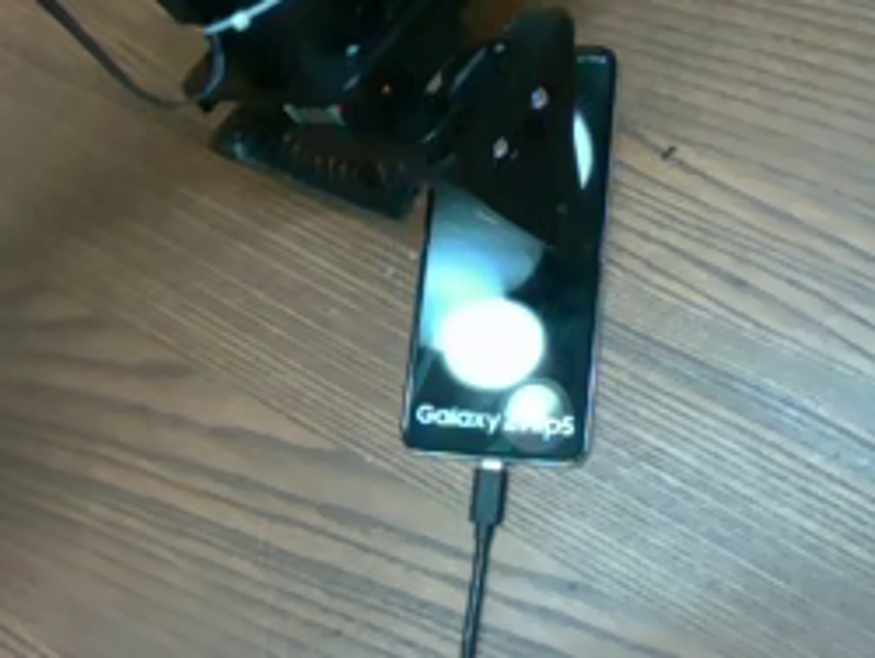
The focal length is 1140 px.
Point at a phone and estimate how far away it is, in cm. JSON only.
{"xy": [509, 292], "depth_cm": 43.3}
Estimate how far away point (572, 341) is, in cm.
42.4
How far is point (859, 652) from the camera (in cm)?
38.2
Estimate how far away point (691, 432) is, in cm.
41.2
